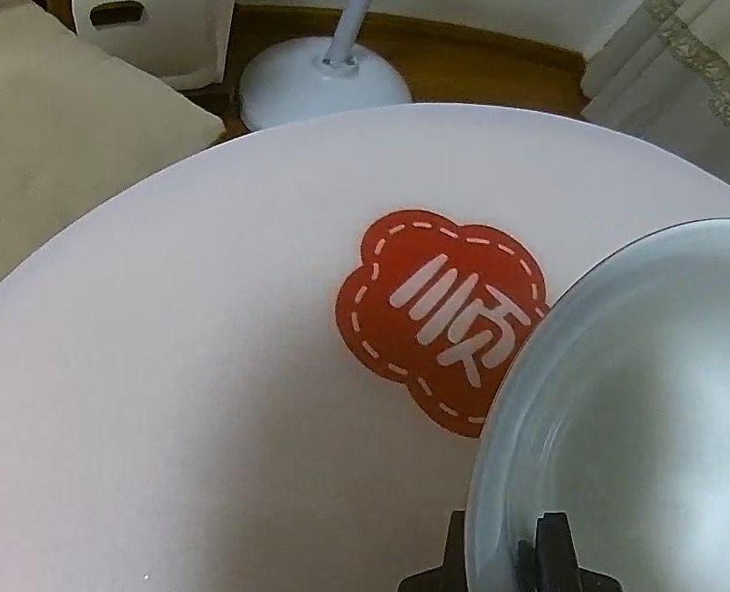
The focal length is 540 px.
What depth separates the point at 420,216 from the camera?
205mm

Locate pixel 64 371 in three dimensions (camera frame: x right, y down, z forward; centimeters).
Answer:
(-9.3, 1.8, 14.8)

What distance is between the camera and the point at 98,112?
516 millimetres

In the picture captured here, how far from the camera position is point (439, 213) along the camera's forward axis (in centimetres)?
20.8

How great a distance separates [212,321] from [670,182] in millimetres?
221

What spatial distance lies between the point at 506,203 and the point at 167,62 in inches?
41.45

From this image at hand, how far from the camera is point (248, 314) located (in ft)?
0.561

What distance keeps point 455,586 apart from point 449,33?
5.143 feet

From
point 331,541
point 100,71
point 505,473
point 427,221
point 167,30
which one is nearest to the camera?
point 505,473

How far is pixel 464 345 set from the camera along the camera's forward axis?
7.30 inches

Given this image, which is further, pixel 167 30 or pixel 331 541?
pixel 167 30

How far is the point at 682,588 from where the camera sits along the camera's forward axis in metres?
0.116

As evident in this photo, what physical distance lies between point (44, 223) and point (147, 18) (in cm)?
68.5

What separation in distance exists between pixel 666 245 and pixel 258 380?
11.8 centimetres

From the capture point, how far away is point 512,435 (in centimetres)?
10.2

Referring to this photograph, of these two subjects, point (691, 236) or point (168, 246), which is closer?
point (691, 236)

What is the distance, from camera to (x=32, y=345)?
0.483 feet

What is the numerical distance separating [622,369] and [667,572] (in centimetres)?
6.0

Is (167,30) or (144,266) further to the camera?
(167,30)

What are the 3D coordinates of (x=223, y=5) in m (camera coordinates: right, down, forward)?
(-0.304, -0.570, 0.942)

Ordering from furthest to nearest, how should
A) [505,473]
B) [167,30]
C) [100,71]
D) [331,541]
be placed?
[167,30]
[100,71]
[331,541]
[505,473]

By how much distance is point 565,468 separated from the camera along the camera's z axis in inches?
4.95

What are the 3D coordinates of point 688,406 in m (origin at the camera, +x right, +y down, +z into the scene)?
(0.088, 0.029, 0.130)
